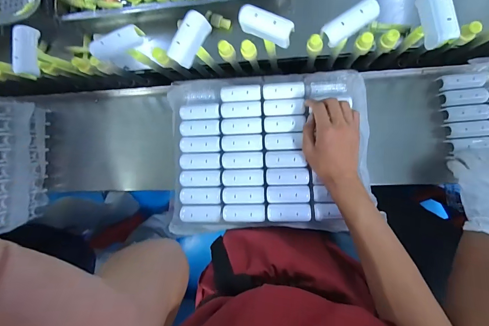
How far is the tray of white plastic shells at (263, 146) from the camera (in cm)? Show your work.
Opposite edges: (173, 152), (367, 152)
Real span ≈ 36.1 cm
Span in the image = 367 − 173 = 194 px
Focal length ≈ 280 px
Depth = focal length × real span ÷ span in the image = 280 × 36.1 ÷ 194 = 52.1 cm
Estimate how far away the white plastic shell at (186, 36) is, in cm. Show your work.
Opposite edges: (202, 15), (176, 62)
Real span ≈ 8.1 cm
Span in the image = √((202 − 176)² + (62 − 15)²) = 54 px
Depth = focal length × real span ÷ span in the image = 280 × 8.1 ÷ 54 = 42.0 cm
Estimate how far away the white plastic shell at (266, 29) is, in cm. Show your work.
Opposite edges: (238, 14), (290, 36)
Real span ≈ 8.0 cm
Span in the image = √((290 − 238)² + (36 − 14)²) = 56 px
Depth = focal length × real span ÷ span in the image = 280 × 8.0 ÷ 56 = 40.0 cm
